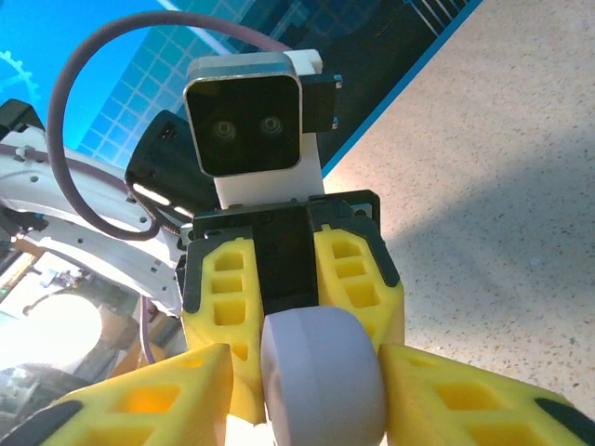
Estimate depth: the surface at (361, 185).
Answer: approx. 59.9 centimetres
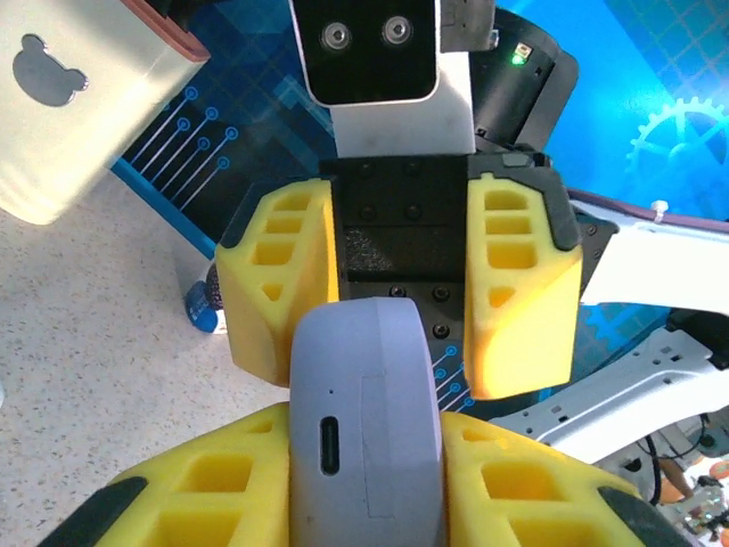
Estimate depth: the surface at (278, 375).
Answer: approx. 9.3 centimetres
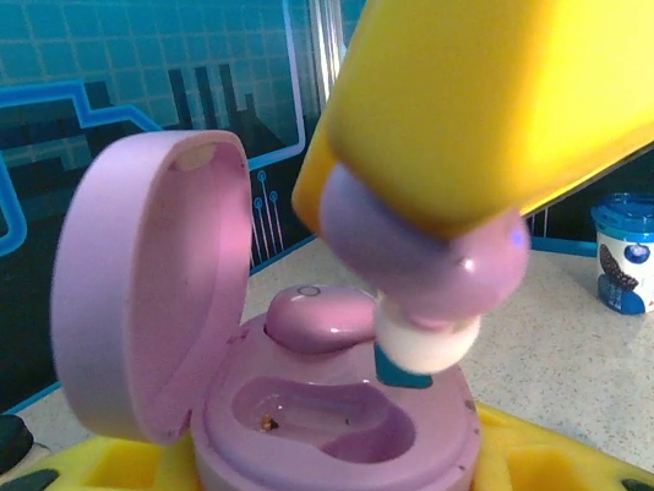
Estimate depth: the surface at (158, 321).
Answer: approx. 6.6 centimetres
